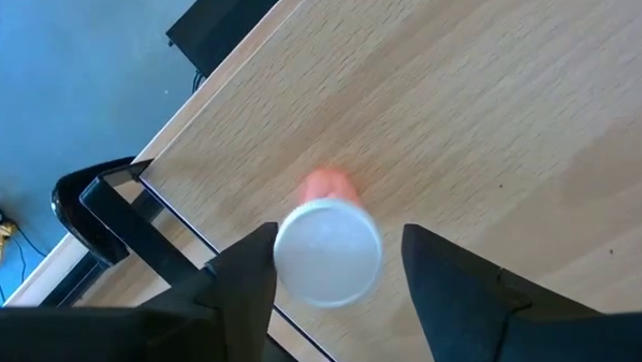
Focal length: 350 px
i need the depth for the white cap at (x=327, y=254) 80 millimeters
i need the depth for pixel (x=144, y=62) 1122 millimeters
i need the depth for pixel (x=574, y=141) 135 millimeters
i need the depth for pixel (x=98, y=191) 110 millimeters
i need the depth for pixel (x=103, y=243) 275 millimeters
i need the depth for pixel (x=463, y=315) 73 millimeters
